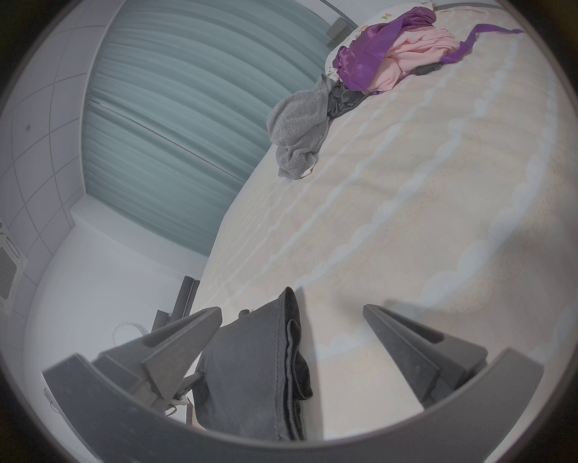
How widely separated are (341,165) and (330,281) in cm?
16.3

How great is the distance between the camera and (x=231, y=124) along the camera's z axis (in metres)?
1.207

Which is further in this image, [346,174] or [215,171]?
[215,171]

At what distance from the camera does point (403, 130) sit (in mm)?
134

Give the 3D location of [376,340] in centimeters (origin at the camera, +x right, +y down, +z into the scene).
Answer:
(6.1, 7.5, 8.7)

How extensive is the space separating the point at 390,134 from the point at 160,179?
220.7 cm

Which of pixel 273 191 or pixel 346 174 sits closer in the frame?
pixel 346 174

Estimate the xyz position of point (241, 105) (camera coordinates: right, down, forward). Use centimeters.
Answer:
(-41.1, -110.7, 109.4)

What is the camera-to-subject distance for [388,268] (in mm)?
105

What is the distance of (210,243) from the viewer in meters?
2.306

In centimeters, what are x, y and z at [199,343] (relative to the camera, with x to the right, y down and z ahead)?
(-4.7, 5.8, 6.4)

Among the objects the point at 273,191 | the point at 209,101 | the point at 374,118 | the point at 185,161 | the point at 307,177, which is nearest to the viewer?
the point at 374,118

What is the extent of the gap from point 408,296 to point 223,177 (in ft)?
5.921

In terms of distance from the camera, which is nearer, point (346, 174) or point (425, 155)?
point (425, 155)

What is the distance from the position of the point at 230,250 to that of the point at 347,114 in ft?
1.819

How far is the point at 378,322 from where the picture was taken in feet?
0.226

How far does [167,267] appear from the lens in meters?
1.992

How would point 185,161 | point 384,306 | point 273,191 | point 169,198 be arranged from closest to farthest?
point 384,306 → point 273,191 → point 185,161 → point 169,198

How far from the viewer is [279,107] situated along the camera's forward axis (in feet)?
1.037

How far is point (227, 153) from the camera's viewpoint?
55.00 inches

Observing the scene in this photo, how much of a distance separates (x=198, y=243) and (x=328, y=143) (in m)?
2.563

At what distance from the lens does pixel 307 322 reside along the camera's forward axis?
0.469 ft

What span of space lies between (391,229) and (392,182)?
0.163 ft
